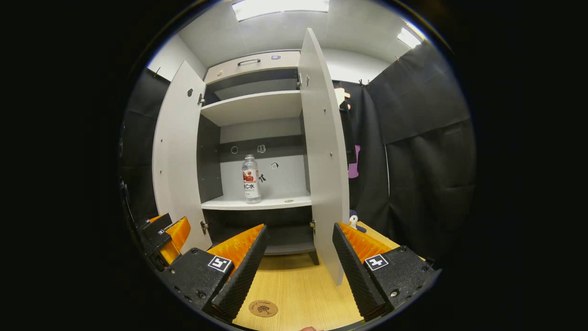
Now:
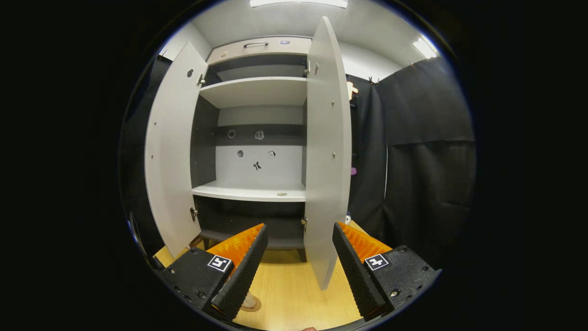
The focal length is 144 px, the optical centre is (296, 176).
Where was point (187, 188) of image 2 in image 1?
[196, 203]
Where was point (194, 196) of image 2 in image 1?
[204, 210]
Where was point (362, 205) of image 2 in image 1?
[369, 205]
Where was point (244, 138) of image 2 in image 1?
[247, 153]
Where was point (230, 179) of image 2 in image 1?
[237, 193]
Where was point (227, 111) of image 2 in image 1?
[228, 128]
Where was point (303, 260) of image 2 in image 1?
[316, 262]
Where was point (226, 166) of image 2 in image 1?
[232, 181]
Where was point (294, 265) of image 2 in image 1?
[307, 269]
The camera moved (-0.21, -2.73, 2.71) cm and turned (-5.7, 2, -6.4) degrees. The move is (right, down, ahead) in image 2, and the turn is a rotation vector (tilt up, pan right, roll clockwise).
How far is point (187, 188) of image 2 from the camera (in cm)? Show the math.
Same point in image 1: (196, 203)
Lens distortion: too large to triangulate
Depth by eye ≈ 44.4 cm
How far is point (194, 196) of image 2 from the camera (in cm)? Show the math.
Same point in image 1: (204, 210)
Lens distortion: too large to triangulate
Depth by eye ≈ 50.0 cm
